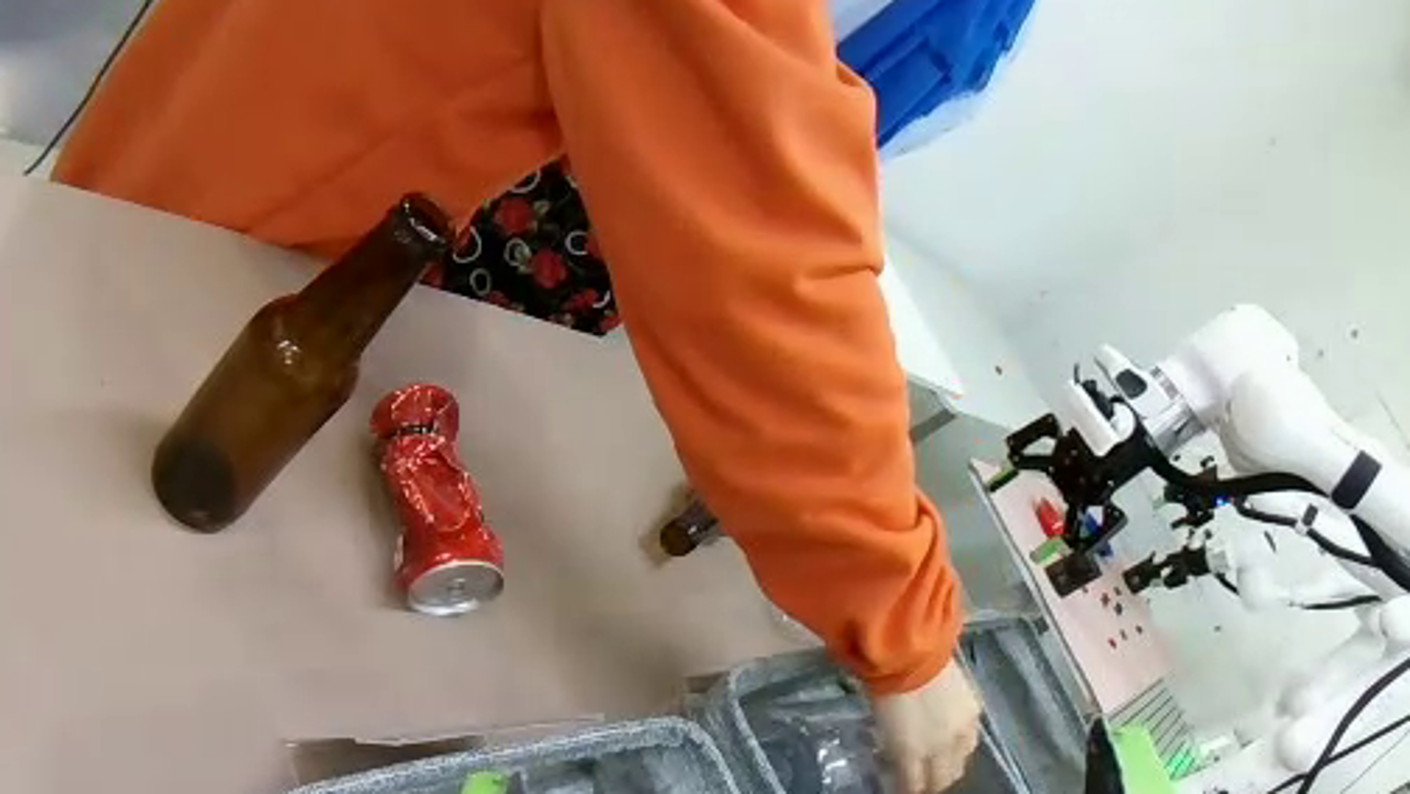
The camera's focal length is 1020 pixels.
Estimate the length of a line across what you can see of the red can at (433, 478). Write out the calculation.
Actual size ≈ 12.7 cm
Edges: (419, 383), (455, 613)
Apparent size = √((455 - 419)² + (613 - 383)²) = 233 px
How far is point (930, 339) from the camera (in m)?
1.90
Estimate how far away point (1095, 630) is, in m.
2.24
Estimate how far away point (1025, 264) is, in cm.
351.0
